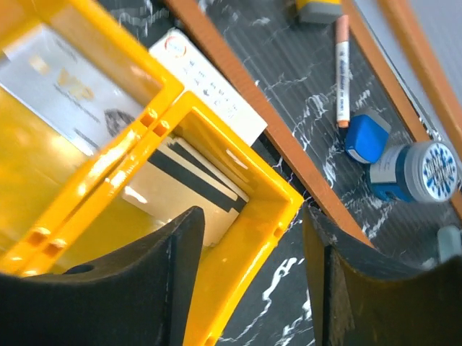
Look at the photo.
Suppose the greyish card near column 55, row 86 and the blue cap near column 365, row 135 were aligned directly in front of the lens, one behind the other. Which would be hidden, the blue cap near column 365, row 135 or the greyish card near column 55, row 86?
the blue cap
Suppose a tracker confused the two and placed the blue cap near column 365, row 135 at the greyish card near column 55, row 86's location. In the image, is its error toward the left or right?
left
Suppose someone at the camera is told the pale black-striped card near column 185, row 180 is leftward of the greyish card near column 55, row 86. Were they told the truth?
no
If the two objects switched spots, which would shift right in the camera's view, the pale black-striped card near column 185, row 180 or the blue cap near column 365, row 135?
the pale black-striped card
